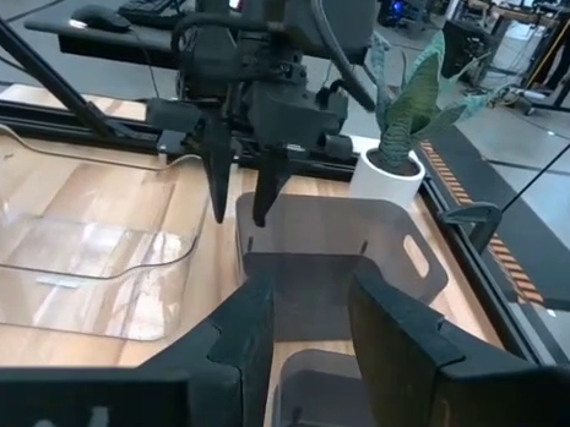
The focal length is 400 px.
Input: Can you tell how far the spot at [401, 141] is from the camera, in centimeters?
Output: 53.1 centimeters
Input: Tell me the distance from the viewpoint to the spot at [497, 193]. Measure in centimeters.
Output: 247.8 centimeters
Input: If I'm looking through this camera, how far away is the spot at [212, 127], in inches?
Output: 12.5 inches
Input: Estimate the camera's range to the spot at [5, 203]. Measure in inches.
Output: 18.0 inches
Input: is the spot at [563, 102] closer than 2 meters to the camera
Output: No
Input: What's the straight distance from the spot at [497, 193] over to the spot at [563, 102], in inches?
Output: 92.8 inches
